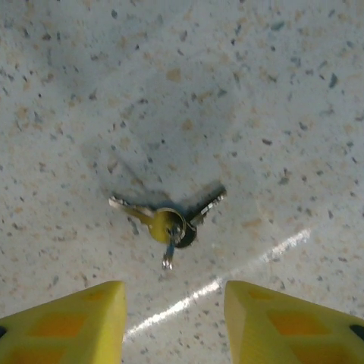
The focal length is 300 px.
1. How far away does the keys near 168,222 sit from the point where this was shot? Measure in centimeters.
approximately 11.2 cm
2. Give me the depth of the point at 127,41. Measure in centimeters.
approximately 9.7 cm
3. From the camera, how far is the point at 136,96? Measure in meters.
approximately 0.102 m
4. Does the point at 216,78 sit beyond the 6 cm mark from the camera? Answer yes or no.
yes
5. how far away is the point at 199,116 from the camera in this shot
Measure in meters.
approximately 0.103 m
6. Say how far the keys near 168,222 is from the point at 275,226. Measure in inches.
approximately 1.6 in
